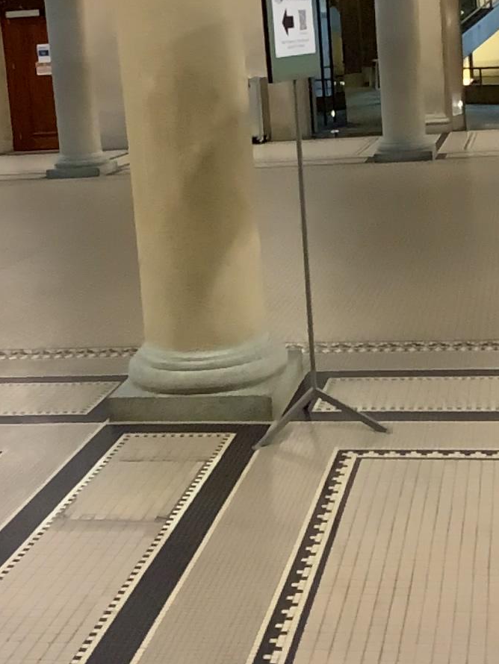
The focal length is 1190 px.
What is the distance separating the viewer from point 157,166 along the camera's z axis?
16.1 ft

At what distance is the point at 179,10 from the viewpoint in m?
4.73

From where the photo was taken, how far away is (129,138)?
4.93 meters

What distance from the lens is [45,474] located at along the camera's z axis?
14.9 ft

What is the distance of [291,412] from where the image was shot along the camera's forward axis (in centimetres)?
497

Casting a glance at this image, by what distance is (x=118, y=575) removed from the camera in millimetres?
3675

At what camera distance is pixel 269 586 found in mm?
3535

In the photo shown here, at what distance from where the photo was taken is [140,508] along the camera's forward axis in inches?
164

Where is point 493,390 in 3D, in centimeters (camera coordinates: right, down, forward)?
(102, 24, 501)

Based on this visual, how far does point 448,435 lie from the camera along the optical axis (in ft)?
15.1
